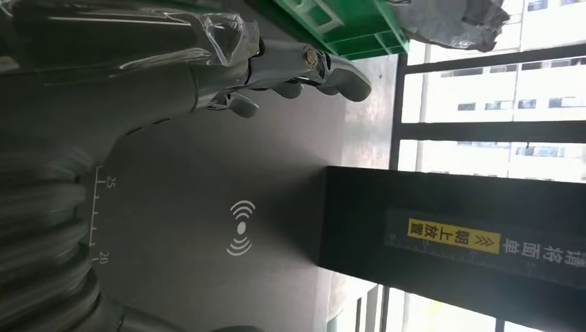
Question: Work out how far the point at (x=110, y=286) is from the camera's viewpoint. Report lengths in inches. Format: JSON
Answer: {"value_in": 6.5}

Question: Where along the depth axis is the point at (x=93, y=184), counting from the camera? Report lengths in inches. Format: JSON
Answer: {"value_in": 6.1}

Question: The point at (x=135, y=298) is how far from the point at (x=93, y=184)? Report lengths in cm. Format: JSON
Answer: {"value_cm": 7.6}

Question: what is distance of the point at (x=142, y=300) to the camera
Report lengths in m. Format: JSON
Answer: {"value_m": 0.184}

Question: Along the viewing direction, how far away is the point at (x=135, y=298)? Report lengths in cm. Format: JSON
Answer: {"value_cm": 18.1}

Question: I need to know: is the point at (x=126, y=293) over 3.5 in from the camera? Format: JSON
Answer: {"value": true}

